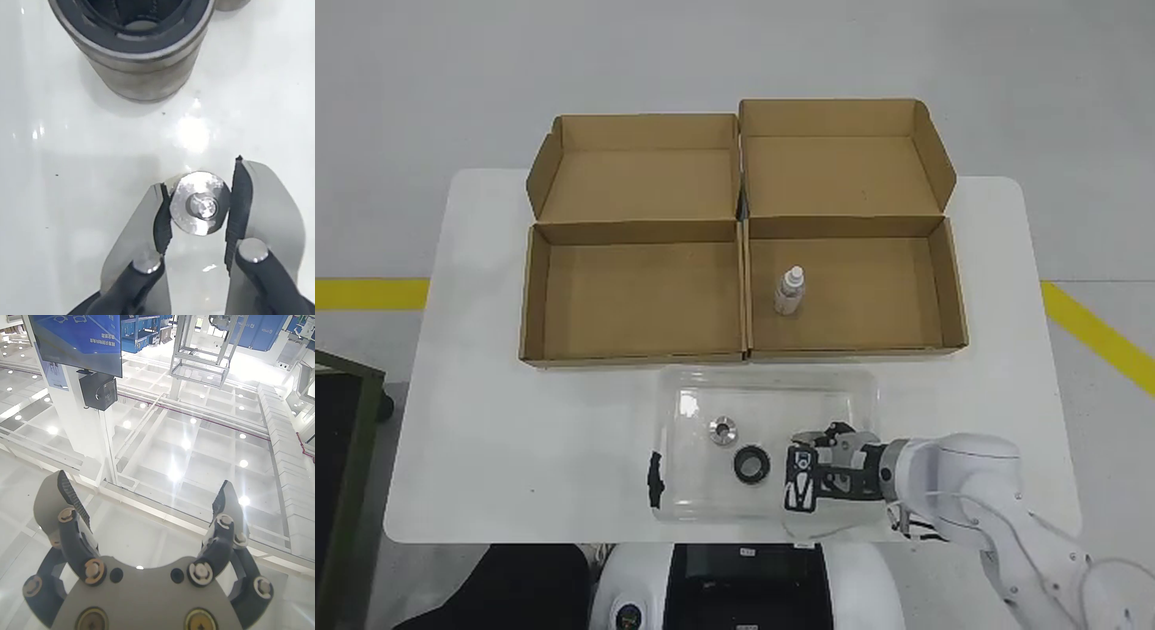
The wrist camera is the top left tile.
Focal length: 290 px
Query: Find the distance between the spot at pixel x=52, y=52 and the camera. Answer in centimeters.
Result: 16.2 centimeters
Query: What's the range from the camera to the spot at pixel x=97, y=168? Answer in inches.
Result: 6.4 inches
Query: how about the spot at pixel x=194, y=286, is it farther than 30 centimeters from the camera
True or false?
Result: false
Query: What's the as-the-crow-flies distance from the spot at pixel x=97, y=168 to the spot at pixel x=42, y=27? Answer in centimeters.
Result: 7.5 centimeters
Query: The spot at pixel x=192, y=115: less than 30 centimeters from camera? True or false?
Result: true
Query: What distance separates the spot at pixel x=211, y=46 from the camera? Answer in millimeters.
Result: 161 millimeters
